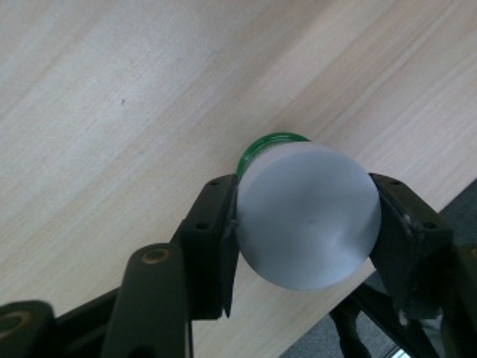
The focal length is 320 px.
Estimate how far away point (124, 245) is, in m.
0.165
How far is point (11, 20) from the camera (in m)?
0.132
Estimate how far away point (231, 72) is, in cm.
15.2
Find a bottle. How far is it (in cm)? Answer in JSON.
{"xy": [307, 202], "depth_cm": 8.7}
